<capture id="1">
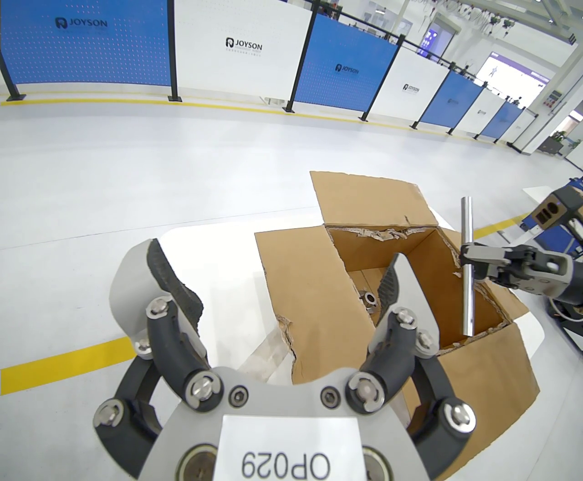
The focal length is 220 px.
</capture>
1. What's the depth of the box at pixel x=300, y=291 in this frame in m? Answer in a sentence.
From the viewpoint of this photo, the box at pixel x=300, y=291 is 0.28 m away.
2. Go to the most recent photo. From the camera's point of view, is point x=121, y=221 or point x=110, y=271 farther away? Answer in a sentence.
For point x=110, y=271 versus point x=121, y=221, the deeper object is point x=121, y=221.
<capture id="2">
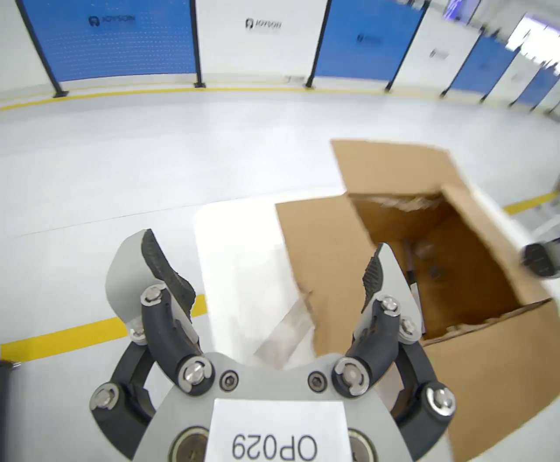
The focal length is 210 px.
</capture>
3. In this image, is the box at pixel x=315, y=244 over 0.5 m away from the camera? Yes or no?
no
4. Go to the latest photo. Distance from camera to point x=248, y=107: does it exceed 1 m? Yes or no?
yes
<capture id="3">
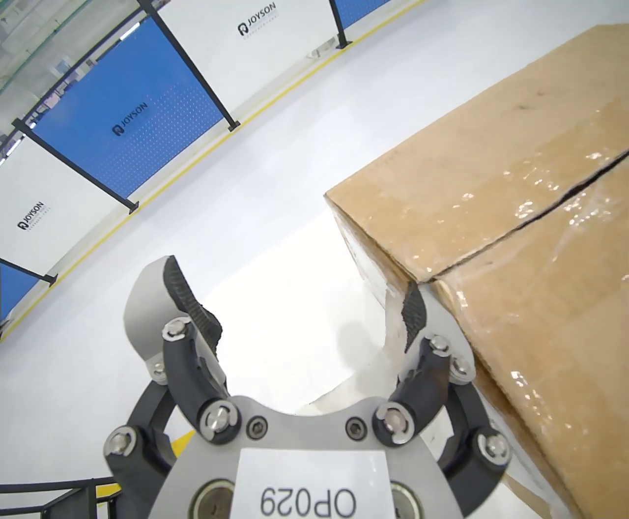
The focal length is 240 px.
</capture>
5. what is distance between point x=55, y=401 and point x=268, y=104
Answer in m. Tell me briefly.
Straight-line distance, point x=55, y=401 to point x=268, y=104: 3.13 m.
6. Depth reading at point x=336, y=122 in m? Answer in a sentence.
Looking through the camera, point x=336, y=122 is about 1.69 m away.
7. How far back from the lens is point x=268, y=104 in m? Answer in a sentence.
The distance from the camera to point x=268, y=104 is 2.36 m.
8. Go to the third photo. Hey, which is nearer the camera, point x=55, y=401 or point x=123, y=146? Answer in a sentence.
Comparing how far point x=55, y=401 and point x=123, y=146 are from the camera, the nearer is point x=55, y=401.
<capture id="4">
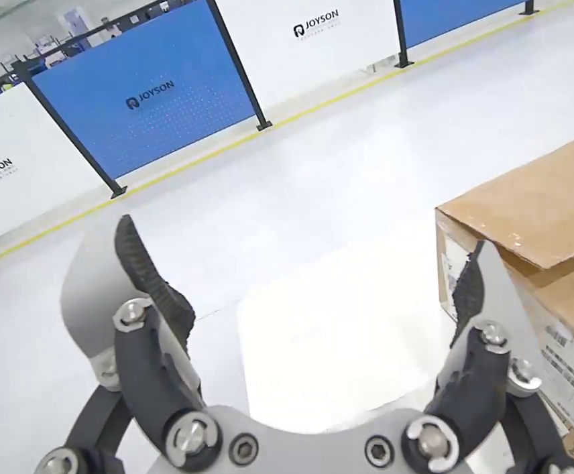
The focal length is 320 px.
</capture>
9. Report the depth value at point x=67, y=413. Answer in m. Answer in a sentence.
From where the picture was taken, point x=67, y=413 is about 1.35 m away.
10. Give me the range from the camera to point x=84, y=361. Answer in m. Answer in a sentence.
Point x=84, y=361 appears at a camera distance of 1.53 m.
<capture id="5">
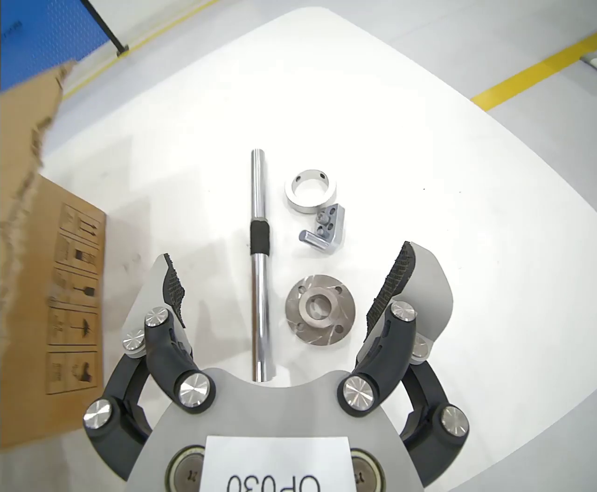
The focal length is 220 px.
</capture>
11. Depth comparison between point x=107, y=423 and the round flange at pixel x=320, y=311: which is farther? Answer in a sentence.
Looking at point x=107, y=423 and the round flange at pixel x=320, y=311, the one further back is the round flange at pixel x=320, y=311.
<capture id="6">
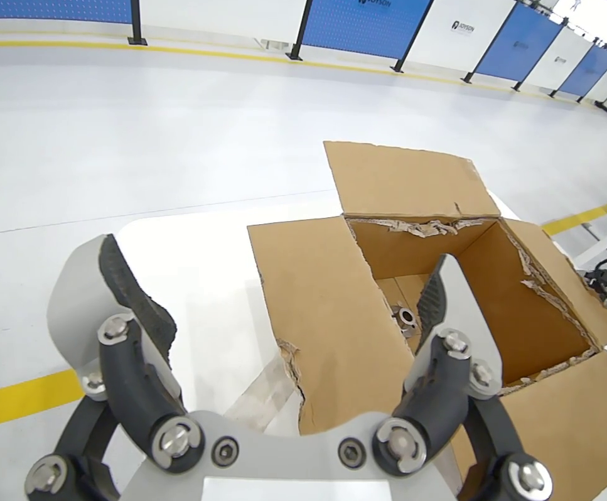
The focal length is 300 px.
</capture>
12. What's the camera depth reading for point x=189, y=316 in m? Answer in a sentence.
The photo places point x=189, y=316 at a depth of 0.40 m.
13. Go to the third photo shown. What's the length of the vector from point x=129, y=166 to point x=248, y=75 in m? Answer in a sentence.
The segment joining point x=129, y=166 and point x=248, y=75 has a length of 1.50 m.
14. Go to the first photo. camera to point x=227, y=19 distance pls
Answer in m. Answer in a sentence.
The depth of point x=227, y=19 is 1.97 m.
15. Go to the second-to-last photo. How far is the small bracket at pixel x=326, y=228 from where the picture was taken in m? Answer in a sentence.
Relative to the camera, the small bracket at pixel x=326, y=228 sits at a depth of 0.20 m.
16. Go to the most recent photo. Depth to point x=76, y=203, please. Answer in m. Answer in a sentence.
In camera coordinates, point x=76, y=203 has a depth of 1.20 m.
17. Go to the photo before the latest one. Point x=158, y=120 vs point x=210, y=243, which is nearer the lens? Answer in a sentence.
In the comparison between point x=158, y=120 and point x=210, y=243, the closer to the camera is point x=210, y=243.
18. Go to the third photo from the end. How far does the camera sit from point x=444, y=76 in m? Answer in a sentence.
In camera coordinates, point x=444, y=76 has a depth of 2.35 m.
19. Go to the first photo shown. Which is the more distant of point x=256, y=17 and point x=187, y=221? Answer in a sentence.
Checking point x=256, y=17 against point x=187, y=221, the farther from the camera turns out to be point x=256, y=17.
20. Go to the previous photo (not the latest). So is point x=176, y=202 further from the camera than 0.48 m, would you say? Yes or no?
no
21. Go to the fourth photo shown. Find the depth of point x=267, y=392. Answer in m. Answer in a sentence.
The distance between the lens and point x=267, y=392 is 0.40 m.
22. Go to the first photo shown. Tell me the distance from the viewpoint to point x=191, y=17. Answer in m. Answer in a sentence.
From where the picture was taken, point x=191, y=17 is about 1.85 m away.
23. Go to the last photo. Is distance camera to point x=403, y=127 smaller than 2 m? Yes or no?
no
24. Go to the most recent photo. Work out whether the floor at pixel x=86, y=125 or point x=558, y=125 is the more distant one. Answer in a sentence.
Between point x=558, y=125 and the floor at pixel x=86, y=125, the one that lies farther from the camera is point x=558, y=125.
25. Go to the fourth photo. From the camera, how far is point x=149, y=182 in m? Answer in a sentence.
The camera sees point x=149, y=182 at a depth of 2.85 m.
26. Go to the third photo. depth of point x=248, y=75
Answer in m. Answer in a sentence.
The camera sees point x=248, y=75 at a depth of 2.23 m.
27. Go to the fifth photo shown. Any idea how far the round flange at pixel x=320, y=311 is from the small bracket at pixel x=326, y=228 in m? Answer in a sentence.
In the real scene, the round flange at pixel x=320, y=311 and the small bracket at pixel x=326, y=228 are separated by 0.07 m, point to point.
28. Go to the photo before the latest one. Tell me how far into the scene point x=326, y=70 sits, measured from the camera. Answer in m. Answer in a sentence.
From the lens, point x=326, y=70 is about 0.29 m away.
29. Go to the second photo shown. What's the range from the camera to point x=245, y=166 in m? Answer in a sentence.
Point x=245, y=166 lies at roughly 1.62 m from the camera.
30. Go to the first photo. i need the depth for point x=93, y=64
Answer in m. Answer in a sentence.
The camera is separated from point x=93, y=64 by 1.82 m.
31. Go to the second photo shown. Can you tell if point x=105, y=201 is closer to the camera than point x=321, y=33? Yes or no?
yes
